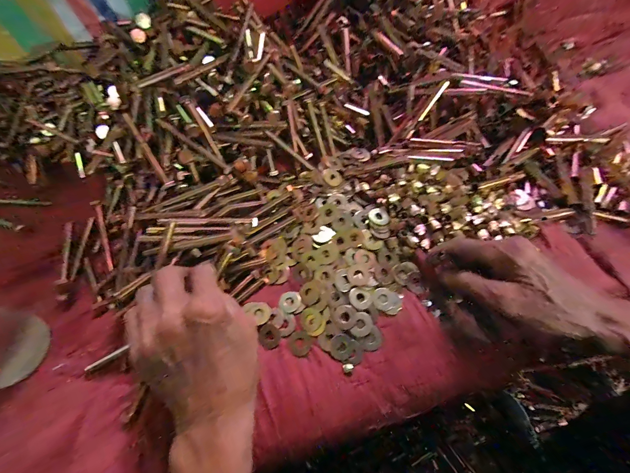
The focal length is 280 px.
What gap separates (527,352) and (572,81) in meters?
0.53

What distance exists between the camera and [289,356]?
0.29 m

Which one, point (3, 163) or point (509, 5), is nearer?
point (3, 163)

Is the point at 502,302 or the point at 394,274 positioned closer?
the point at 502,302

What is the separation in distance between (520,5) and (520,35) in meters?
0.05

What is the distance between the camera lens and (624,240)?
33.3cm

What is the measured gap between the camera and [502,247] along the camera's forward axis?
24.3 centimetres

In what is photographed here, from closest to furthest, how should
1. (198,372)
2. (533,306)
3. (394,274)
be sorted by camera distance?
(198,372) < (533,306) < (394,274)

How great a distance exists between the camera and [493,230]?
327mm

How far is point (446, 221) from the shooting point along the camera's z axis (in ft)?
1.10

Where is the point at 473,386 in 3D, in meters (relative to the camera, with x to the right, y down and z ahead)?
(0.159, 0.150, 0.278)

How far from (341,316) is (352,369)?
0.173ft

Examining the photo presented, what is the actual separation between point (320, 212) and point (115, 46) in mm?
376

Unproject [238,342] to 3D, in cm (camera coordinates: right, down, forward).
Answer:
(-5.9, 8.1, 21.5)

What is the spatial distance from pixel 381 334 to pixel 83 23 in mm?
617

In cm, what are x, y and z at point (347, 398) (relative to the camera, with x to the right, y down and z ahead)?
(3.3, 16.1, 27.7)

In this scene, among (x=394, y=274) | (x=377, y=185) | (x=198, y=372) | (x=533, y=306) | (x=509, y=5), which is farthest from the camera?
(x=509, y=5)

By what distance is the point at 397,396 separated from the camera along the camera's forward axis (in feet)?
0.91

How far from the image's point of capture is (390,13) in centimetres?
39.6

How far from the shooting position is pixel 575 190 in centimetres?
35.0

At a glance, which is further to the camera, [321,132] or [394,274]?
[321,132]

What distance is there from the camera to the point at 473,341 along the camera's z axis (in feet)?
0.94
